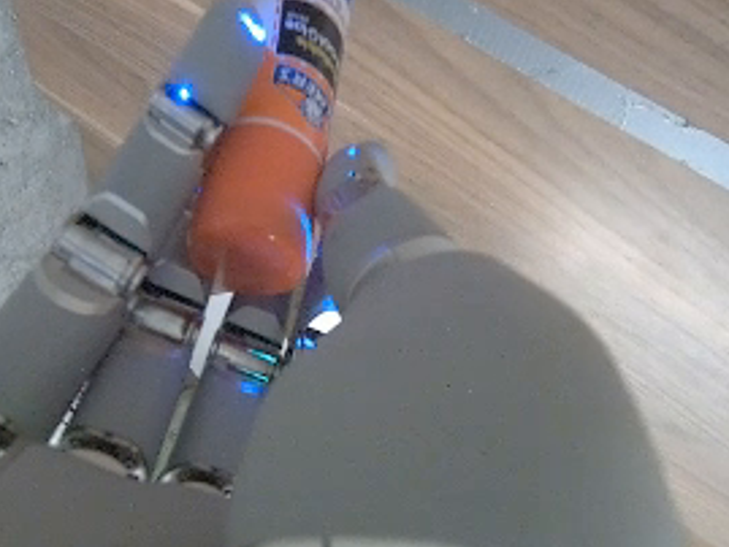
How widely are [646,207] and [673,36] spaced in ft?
0.277

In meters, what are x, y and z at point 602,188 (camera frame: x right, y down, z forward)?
(0.127, -0.040, 0.345)

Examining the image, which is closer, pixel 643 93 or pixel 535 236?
pixel 643 93

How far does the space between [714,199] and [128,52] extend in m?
0.391

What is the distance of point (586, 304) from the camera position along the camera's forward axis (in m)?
0.400

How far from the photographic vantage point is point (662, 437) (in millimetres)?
445

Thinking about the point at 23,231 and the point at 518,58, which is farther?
the point at 23,231

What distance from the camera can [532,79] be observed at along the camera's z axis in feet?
1.070

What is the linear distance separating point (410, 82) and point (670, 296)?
19.0cm

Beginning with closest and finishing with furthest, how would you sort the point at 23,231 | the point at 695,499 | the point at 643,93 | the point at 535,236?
the point at 643,93 → the point at 535,236 → the point at 695,499 → the point at 23,231

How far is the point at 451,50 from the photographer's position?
336 millimetres

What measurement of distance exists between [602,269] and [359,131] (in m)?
0.169

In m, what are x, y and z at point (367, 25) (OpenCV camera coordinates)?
(-0.001, -0.124, 0.348)

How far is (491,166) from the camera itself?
1.210 feet

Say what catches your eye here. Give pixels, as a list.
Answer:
- glue stick (266, 98)

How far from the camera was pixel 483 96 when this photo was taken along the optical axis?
0.343 m

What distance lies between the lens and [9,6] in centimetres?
48.5

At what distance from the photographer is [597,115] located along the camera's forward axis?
1.054 feet
